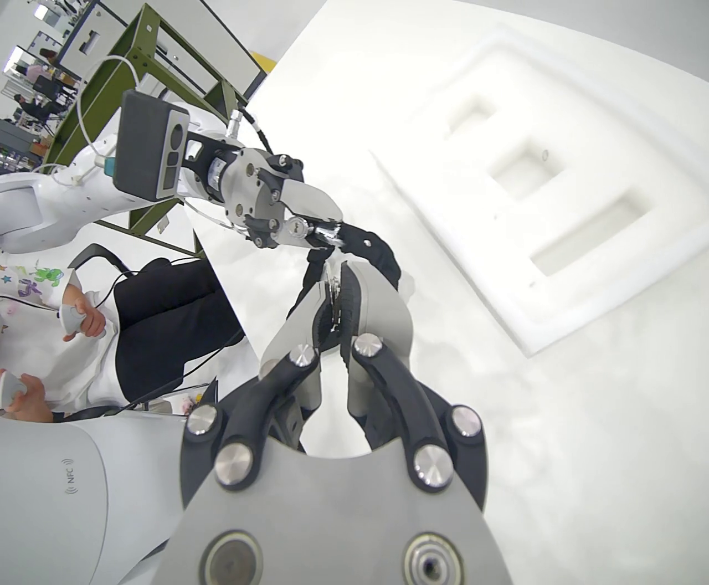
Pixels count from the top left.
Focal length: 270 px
(1) Which has the lower depth value, the spot at [180, 363] or the spot at [415, 480]?
Solution: The spot at [415, 480].
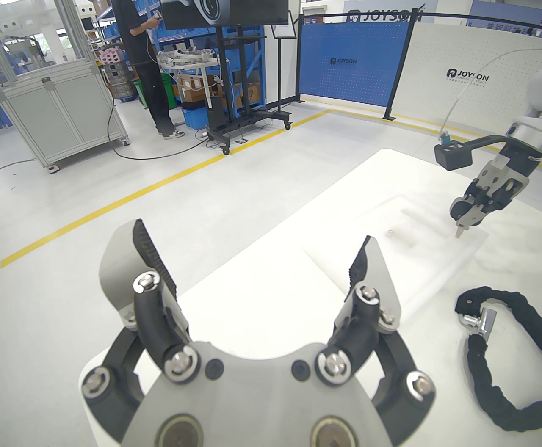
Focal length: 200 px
(2) Which has the lower depth value, the spot at [142, 53] or the spot at [157, 121]?
Solution: The spot at [142, 53].
